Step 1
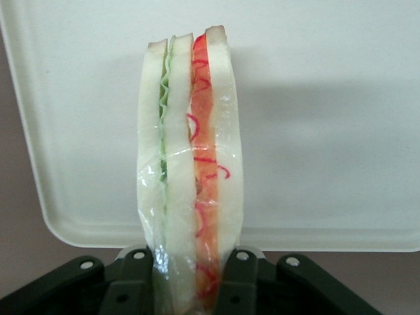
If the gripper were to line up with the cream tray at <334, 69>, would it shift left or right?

For the cream tray at <334, 69>, it's right.

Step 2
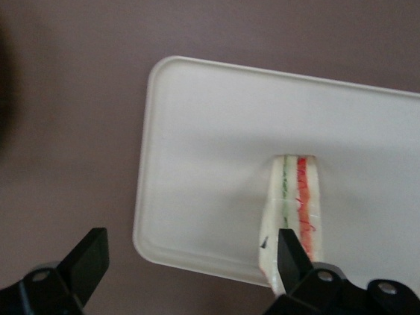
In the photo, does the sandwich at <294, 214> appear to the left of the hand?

No.

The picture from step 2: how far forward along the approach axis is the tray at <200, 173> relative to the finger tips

Approx. 196 millimetres.

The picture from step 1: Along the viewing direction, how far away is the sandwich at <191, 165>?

It's 119 millimetres away.

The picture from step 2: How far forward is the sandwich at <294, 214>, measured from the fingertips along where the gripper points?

The sandwich at <294, 214>: 128 millimetres.

